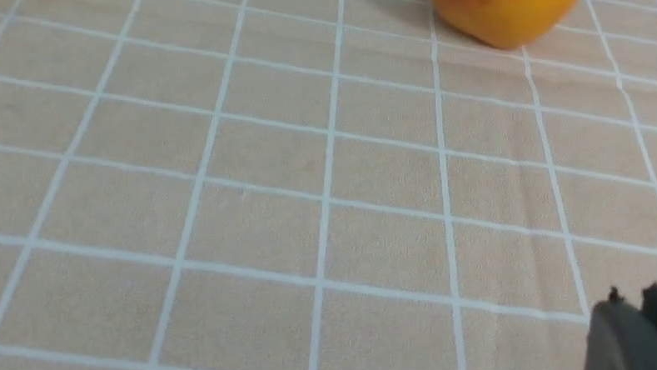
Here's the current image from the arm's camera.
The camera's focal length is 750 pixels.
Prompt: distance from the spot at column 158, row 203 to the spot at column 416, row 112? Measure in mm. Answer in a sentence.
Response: The estimated distance from the spot at column 416, row 112 to the spot at column 158, row 203 is 126mm.

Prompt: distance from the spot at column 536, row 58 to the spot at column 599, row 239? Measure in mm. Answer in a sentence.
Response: The estimated distance from the spot at column 599, row 239 to the spot at column 536, row 58 is 122mm.

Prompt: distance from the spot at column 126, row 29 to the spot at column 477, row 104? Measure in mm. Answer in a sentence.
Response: The estimated distance from the spot at column 477, row 104 to the spot at column 126, row 29 is 164mm.

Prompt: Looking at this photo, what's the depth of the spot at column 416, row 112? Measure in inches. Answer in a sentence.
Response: Seen from the camera, the spot at column 416, row 112 lies at a depth of 13.3in.

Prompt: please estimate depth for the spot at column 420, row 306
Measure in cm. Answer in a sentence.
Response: Measured from the camera, the spot at column 420, row 306 is 26.2cm away.

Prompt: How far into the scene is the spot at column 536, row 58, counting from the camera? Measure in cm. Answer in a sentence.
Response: Seen from the camera, the spot at column 536, row 58 lies at a depth of 38.6cm.

